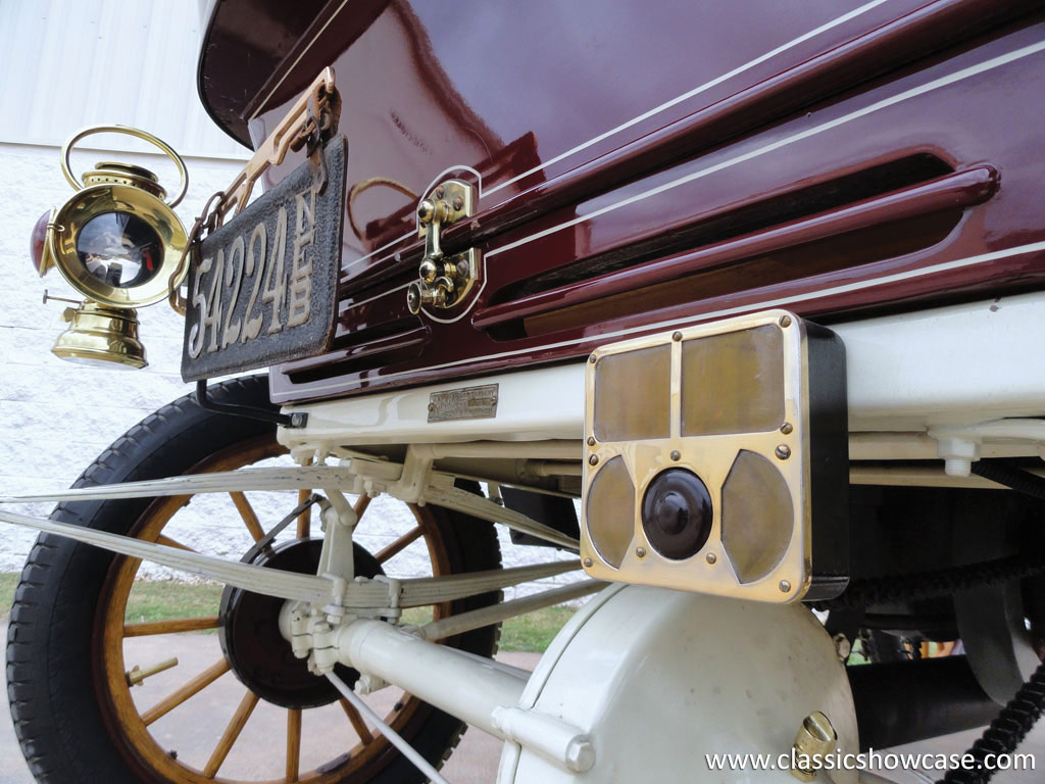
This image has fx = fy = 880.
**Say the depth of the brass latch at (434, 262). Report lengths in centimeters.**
about 70.7 cm

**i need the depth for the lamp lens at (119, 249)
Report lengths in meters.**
about 0.967 m

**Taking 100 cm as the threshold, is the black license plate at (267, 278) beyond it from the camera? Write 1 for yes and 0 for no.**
0

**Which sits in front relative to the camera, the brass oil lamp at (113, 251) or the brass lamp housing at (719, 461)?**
the brass lamp housing

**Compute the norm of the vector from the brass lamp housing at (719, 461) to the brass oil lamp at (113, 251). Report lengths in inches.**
about 30.5 in

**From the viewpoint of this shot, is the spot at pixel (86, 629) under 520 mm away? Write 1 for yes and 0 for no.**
0

